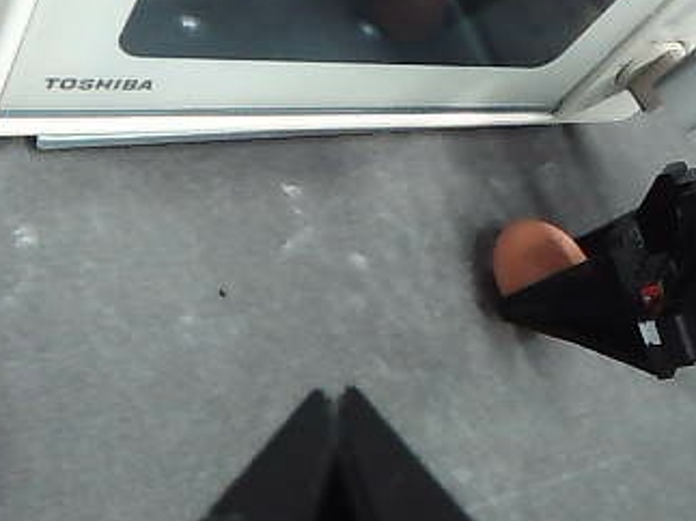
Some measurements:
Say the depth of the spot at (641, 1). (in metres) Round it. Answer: Around 0.44 metres
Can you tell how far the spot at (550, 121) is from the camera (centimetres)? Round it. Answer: Around 52 centimetres
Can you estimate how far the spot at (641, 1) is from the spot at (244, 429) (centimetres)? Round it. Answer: Around 26 centimetres
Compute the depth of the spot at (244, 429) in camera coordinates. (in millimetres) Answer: Around 373 millimetres
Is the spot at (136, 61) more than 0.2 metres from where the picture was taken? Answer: Yep
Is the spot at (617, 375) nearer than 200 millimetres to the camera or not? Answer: Nope
